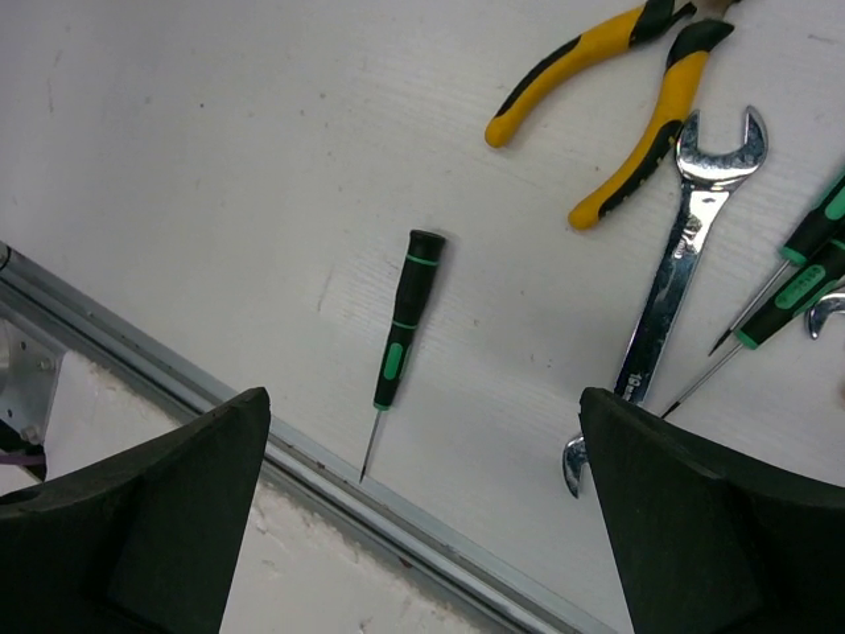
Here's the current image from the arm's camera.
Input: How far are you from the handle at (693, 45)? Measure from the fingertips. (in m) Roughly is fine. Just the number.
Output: 0.18
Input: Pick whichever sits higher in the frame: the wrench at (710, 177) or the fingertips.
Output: the wrench at (710, 177)
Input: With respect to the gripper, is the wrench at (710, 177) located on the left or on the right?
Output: right
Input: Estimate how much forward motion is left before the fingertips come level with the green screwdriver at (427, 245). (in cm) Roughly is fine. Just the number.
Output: 12
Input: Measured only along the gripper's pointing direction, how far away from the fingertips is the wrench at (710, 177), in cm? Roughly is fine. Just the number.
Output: 10
